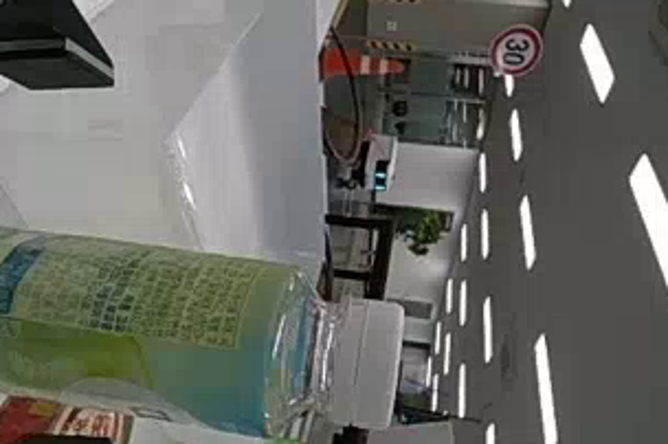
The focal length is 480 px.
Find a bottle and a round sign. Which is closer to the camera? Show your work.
Bottle: pixel (170, 335), depth: about 13.0 cm
Round sign: pixel (515, 51), depth: about 432.0 cm
Depths: 13.0 < 432.0
Closer to the camera: bottle
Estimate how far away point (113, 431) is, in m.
0.267
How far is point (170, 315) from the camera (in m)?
0.131
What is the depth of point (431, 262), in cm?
815.0
